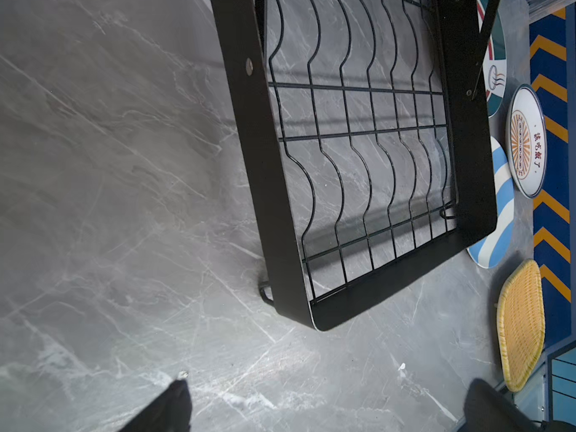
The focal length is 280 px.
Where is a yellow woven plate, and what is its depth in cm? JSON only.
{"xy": [521, 317], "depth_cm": 52.6}
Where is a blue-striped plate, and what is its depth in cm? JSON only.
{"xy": [490, 249], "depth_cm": 48.2}
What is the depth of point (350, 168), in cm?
28.1
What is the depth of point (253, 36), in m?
0.151
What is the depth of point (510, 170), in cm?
51.2
